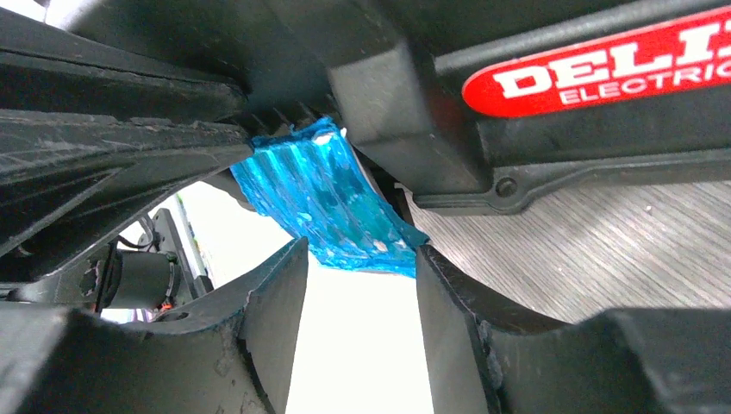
What's the distance from my viewpoint to the spot at pixel <408, 140> (centimetres)? Round it. Digits only.
10

Roughly how far is the spot at pixel <240, 153> from the spot at pixel <470, 159> in the actual scene (centimetres)? Round it. Digits only.
7

distance camera the spot at pixel <240, 153>
I need it in centimetres. Round it. Digits only.
12

depth of the spot at pixel <253, 188> relative to the spot at pixel <691, 145>, how much more
I need it in centimetres. Round it. Digits only.
6

how far apart the spot at pixel <408, 140> and the spot at pixel <691, 145>
I need it in centimetres. Round it. Digits only.
7

I want to know how far the spot at pixel <39, 130> is from the camera. I need it in centimetres. Round it. Digits only.
8

Could you work out the distance between the spot at pixel <39, 130> and the spot at pixel <253, 188> (centimetres)? Round it. Digits only.
8

Compute the depth of the spot at pixel <470, 159> in camera coordinates. I need it in centimetres. Round it. Digits only.
11

